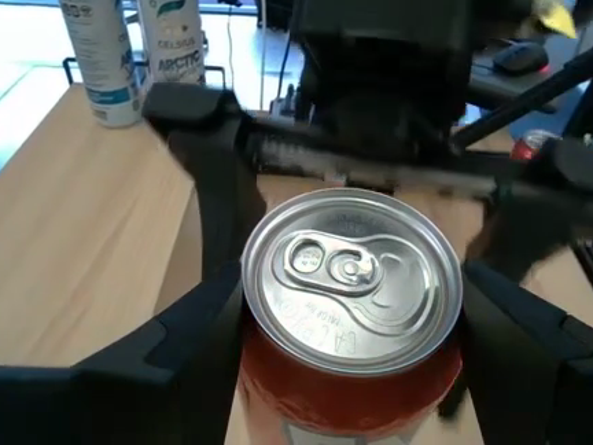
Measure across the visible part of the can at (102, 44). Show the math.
True size ≈ 5.5 cm
Opposite edges: (74, 53), (128, 37)
Size in pixels = √((128 − 74)² + (53 − 37)²) = 56 px
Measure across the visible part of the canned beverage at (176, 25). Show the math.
True size ≈ 5.6 cm
Opposite edges: (142, 30), (200, 22)
Size in pixels = √((200 − 142)² + (30 − 22)²) = 59 px
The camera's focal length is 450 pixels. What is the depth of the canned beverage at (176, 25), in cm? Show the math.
Distance from the camera = focal length × true size / size in pixels = 450 × 5.6 / 59 = 42.7 cm
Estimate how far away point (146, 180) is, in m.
0.44
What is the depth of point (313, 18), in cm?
12.6
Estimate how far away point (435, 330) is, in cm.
8.9
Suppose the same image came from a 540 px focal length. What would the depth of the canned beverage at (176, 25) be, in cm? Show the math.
Distance from the camera = focal length × true size / size in pixels = 540 × 5.6 / 59 = 51.3 cm
